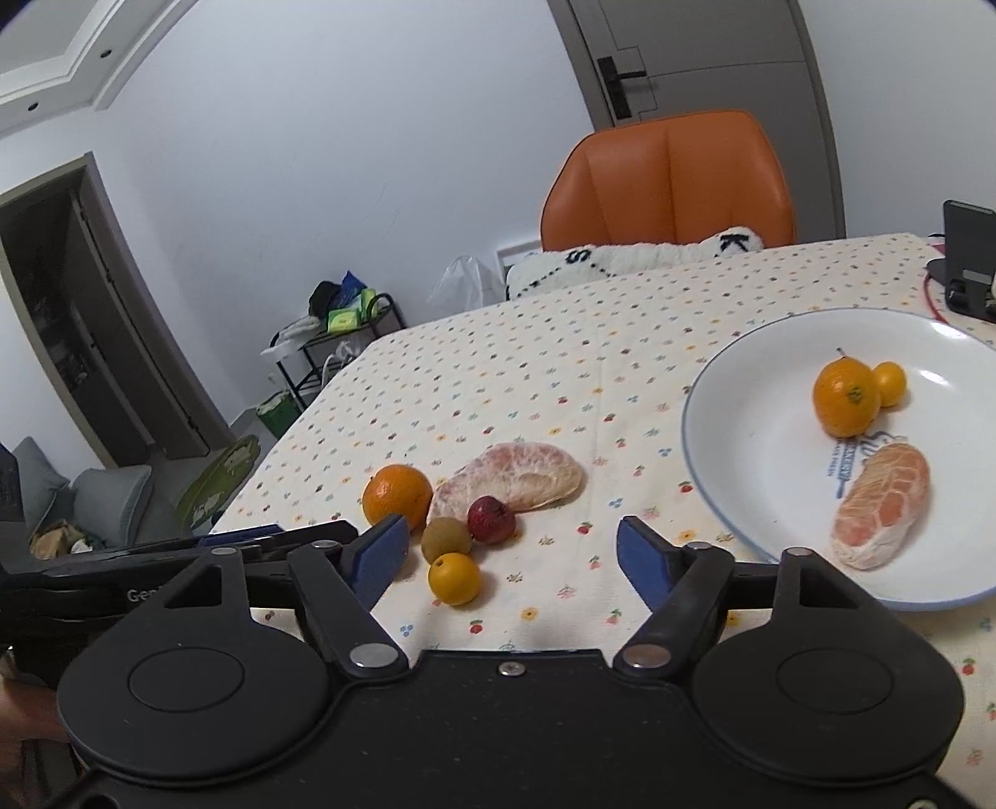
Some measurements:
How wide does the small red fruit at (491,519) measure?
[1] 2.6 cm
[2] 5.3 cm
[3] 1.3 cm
1
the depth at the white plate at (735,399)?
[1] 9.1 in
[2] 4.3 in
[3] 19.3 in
1
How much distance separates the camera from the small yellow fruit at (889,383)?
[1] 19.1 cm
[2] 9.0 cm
1
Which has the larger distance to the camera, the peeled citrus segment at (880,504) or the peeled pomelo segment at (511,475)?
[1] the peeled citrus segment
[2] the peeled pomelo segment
2
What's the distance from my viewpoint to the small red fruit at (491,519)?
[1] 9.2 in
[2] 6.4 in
1
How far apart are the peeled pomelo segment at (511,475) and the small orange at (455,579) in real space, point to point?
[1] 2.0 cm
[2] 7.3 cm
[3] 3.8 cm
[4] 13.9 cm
2
